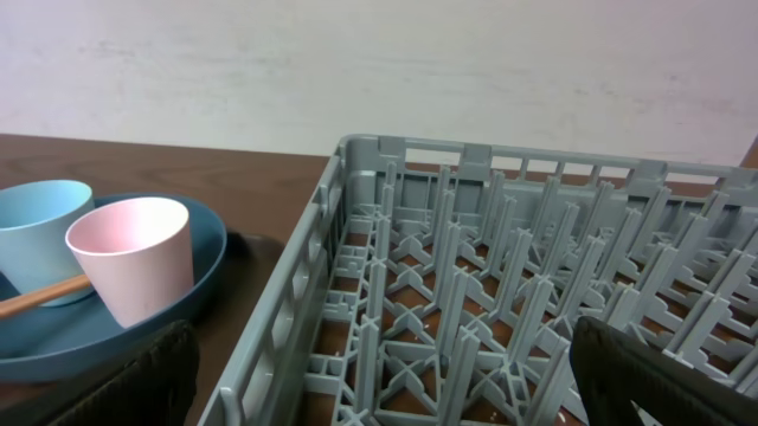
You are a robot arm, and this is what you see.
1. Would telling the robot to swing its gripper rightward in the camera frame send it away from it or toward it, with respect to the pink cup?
away from it
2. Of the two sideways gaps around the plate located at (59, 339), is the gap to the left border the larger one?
no
